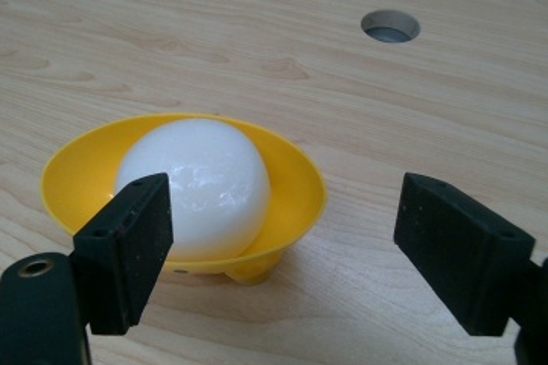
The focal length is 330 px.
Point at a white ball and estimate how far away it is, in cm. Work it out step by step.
Position in the image: (200, 149)
Edges: (154, 129), (246, 247)
Size in pixels = √((246 − 154)² + (247 − 129)²) = 150 px
Physical size ≈ 6.6 cm
Depth = focal length × physical size ÷ size in pixels = 330 × 6.6 ÷ 150 = 14.5 cm
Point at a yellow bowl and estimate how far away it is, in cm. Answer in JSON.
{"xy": [81, 169], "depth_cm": 16.1}
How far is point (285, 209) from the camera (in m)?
0.153
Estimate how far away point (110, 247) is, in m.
0.065
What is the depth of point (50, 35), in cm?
30.6
